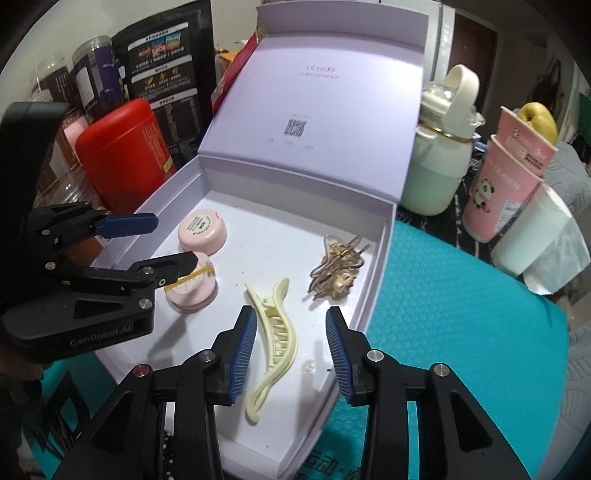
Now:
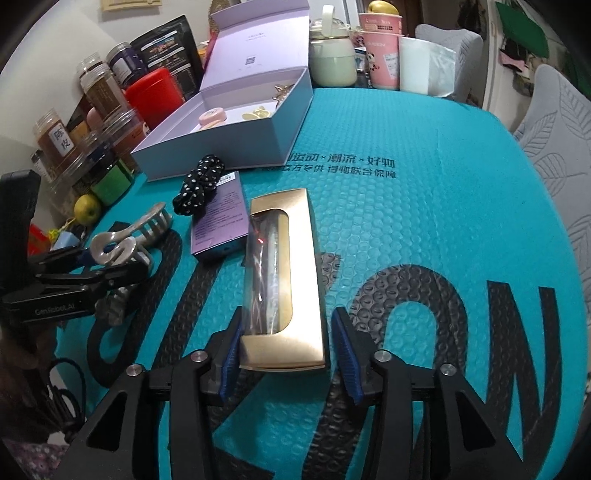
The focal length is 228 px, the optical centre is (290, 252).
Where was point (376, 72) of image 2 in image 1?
[480, 214]
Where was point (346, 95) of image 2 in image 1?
[426, 270]
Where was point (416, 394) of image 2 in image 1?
on the gripper
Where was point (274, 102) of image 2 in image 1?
[314, 235]
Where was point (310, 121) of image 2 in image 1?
hidden
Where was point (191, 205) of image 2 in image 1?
out of view
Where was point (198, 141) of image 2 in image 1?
hidden
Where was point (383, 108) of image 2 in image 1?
[468, 336]
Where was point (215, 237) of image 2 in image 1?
out of view
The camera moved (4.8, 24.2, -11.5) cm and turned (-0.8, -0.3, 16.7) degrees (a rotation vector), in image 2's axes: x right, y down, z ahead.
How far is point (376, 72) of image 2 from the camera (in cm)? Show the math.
Same point in image 1: (480, 214)
Lens distortion: too large to triangulate
Depth by eye ≈ 32.7 cm
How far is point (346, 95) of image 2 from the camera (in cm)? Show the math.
Same point in image 1: (426, 270)
Lens distortion: too large to triangulate
Depth by eye ≈ 31.5 cm
